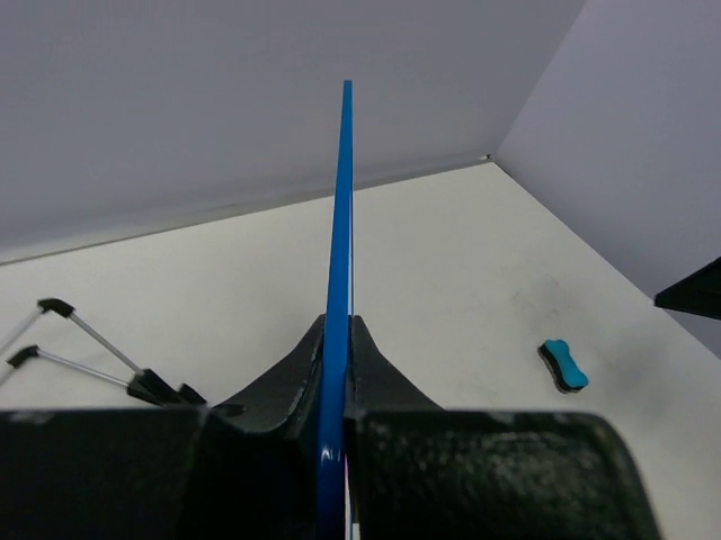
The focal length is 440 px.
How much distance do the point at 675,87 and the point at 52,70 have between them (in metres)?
0.856

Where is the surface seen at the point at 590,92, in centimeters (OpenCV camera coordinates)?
(42.9, -33.6, 80.8)

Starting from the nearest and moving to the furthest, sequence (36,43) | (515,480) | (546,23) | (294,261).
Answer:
(515,480) < (36,43) < (294,261) < (546,23)

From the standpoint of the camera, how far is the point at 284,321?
0.522 metres

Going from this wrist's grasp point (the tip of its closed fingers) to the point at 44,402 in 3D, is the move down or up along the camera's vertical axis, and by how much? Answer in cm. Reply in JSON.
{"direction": "down", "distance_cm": 9.6}

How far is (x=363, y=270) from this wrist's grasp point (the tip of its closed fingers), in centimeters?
46.9

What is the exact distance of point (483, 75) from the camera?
76.4cm

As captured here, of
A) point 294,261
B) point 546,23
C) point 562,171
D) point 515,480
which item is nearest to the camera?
point 515,480

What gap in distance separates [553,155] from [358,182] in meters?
0.419

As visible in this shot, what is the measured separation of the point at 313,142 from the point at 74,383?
43.3cm

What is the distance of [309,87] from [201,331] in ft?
1.101

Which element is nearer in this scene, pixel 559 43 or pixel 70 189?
pixel 70 189

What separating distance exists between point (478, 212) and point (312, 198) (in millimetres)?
306

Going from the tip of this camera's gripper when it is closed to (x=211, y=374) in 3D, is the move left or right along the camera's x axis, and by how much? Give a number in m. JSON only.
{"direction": "left", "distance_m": 0.146}

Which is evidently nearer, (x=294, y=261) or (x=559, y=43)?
(x=294, y=261)

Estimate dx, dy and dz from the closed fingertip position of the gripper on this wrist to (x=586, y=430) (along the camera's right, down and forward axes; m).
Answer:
(0.024, -0.004, -0.113)

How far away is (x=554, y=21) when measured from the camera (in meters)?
0.764

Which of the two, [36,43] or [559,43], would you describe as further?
[559,43]

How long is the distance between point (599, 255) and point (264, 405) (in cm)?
88.5

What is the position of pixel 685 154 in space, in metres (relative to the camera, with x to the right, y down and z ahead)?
(0.539, -0.198, 0.721)

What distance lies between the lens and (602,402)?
580 mm

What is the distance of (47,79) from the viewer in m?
0.397

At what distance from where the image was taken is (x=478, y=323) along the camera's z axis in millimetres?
612

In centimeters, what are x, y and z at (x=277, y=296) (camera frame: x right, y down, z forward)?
(-9.9, 2.6, 54.4)

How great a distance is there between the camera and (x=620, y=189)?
2.676 ft

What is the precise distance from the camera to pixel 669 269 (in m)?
0.787

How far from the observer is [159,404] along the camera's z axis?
1.345ft
